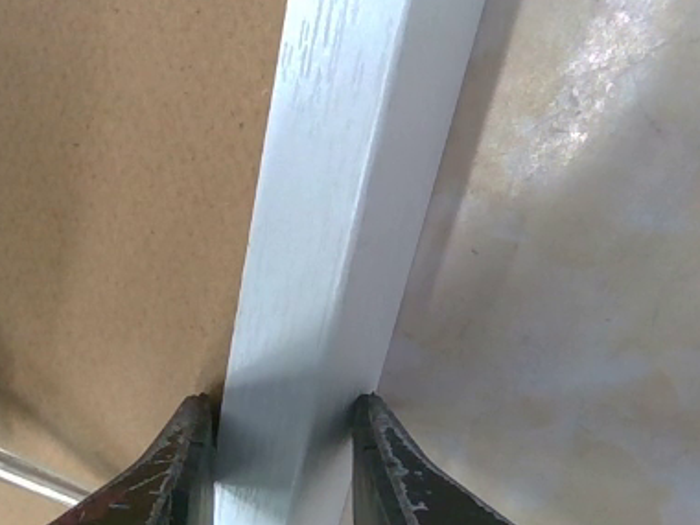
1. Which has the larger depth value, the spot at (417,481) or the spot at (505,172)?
spot at (505,172)
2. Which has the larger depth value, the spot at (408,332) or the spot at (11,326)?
spot at (11,326)
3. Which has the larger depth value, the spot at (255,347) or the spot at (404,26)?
spot at (255,347)
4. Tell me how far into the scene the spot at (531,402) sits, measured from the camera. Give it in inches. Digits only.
5.3
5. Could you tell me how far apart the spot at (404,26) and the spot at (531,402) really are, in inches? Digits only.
2.6
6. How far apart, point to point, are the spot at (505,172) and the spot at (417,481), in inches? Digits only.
2.0
